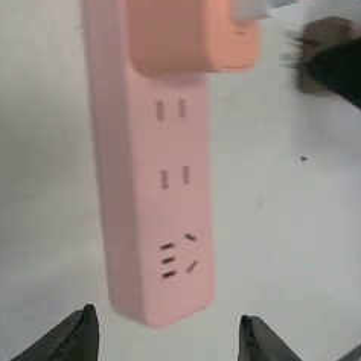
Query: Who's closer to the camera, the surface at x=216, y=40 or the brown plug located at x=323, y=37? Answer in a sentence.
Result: In the comparison between the surface at x=216, y=40 and the brown plug located at x=323, y=37, the closer to the camera is the surface at x=216, y=40.
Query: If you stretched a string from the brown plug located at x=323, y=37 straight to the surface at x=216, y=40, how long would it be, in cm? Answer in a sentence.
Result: In the real scene, the brown plug located at x=323, y=37 and the surface at x=216, y=40 are separated by 16.3 cm, point to point.
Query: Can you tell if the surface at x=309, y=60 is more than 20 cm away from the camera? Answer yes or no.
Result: yes
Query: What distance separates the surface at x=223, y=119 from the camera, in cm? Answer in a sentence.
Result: The camera sees the surface at x=223, y=119 at a depth of 31.5 cm.
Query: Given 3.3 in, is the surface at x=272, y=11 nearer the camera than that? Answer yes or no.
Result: no
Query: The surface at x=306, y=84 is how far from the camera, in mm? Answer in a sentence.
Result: From the viewpoint of this photo, the surface at x=306, y=84 is 363 mm away.
